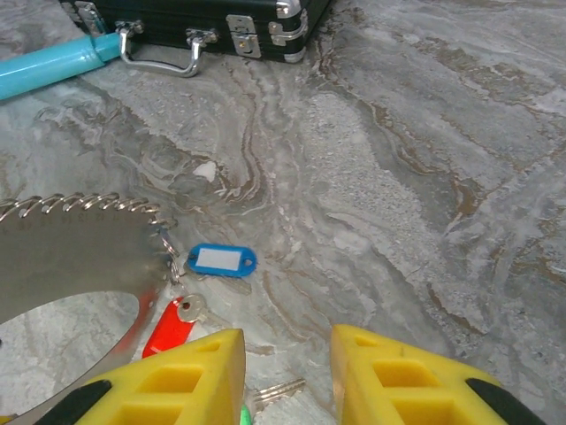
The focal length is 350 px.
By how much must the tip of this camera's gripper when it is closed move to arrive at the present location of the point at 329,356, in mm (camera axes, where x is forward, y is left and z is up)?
(108, -25, -48)

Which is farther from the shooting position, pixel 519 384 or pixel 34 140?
pixel 34 140

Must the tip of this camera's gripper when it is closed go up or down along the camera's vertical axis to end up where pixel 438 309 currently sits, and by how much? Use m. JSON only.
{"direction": "down", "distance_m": 0.022}

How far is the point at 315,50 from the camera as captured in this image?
34.5 centimetres

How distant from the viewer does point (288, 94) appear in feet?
1.047

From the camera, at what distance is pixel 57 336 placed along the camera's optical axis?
23.4 cm

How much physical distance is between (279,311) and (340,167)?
0.118m

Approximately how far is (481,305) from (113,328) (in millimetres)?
234

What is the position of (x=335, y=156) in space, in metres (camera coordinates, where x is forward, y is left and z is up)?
(0.275, -0.041, 0.045)

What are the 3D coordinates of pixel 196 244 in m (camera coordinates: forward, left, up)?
(0.253, 0.064, -0.023)

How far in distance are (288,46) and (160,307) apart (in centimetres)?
24.7

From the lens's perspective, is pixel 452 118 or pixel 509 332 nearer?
pixel 509 332

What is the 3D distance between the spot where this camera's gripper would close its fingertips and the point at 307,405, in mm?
121

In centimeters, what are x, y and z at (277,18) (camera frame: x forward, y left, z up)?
(29.4, 0.6, 16.7)

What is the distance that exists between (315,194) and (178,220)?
10.8 centimetres

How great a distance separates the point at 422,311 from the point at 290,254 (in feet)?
0.295

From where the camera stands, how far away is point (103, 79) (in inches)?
14.93

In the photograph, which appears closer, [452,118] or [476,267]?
[476,267]

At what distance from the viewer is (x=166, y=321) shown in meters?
0.226

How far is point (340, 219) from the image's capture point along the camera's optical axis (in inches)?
9.66

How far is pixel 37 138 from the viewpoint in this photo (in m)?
0.346

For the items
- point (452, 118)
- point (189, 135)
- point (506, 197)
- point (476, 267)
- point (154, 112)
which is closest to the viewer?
point (476, 267)

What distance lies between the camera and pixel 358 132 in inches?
11.14

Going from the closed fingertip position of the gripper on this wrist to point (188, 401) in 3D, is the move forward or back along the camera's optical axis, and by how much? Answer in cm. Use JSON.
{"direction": "back", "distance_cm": 3.5}

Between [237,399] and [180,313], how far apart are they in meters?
0.157

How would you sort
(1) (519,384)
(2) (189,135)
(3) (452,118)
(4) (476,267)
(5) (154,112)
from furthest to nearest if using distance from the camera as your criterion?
(5) (154,112) → (2) (189,135) → (3) (452,118) → (4) (476,267) → (1) (519,384)

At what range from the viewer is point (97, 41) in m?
0.373
